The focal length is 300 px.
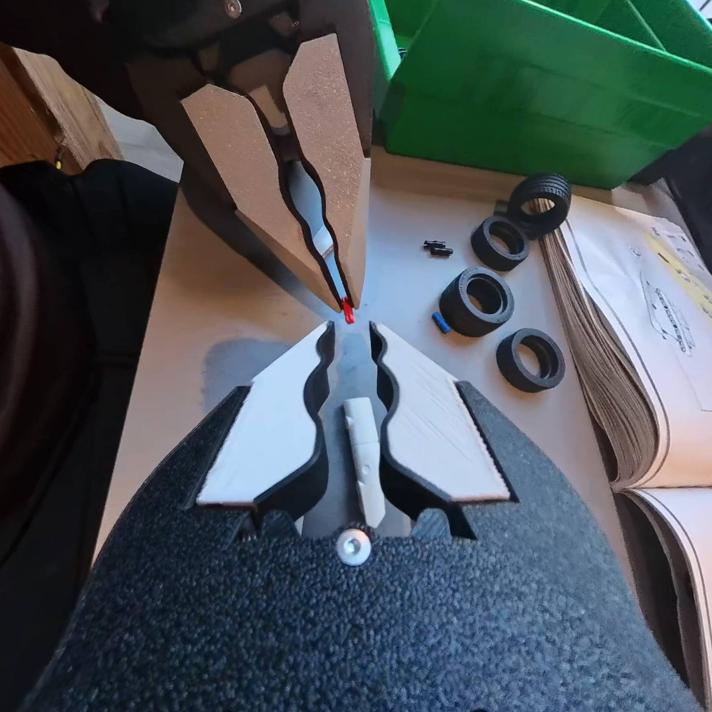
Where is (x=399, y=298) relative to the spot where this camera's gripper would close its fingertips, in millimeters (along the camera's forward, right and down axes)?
(48, 30, -24)

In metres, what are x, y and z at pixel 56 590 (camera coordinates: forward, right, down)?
(0.173, -0.173, 0.136)

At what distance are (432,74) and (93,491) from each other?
0.351 meters

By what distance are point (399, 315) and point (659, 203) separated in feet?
1.248

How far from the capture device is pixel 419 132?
0.232m

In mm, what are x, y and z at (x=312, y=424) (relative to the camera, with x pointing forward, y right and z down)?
(80, -12, 19)

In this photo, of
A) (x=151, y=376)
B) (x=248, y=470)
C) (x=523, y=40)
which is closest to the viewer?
(x=248, y=470)

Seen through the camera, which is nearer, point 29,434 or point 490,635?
point 490,635

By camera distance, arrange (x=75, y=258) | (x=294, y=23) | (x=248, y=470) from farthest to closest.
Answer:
(x=75, y=258), (x=294, y=23), (x=248, y=470)

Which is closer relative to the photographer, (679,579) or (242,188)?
(242,188)

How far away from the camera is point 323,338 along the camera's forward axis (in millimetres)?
122

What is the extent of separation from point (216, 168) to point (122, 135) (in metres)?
1.275

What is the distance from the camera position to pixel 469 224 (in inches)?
9.62

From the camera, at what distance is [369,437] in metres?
0.156

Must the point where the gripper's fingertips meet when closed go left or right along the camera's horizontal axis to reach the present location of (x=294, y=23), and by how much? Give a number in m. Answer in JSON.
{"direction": "left", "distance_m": 0.022}

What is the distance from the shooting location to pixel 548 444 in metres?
0.191

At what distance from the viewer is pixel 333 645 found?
4.1 centimetres

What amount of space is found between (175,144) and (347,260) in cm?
8.1

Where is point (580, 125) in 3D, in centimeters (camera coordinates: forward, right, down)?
(24.1, 18.1, -18.5)

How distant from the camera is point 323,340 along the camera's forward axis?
4.82 inches

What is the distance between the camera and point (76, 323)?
8.67 inches

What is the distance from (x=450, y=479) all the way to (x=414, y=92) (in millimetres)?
247

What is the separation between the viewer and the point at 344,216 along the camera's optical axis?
5.08 inches

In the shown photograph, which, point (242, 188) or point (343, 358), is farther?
point (343, 358)

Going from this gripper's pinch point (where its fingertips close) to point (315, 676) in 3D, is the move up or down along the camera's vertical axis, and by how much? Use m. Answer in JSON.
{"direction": "down", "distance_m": 0.055}

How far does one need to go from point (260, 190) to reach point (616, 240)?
0.293 meters

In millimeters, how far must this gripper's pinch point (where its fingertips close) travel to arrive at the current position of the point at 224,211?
118
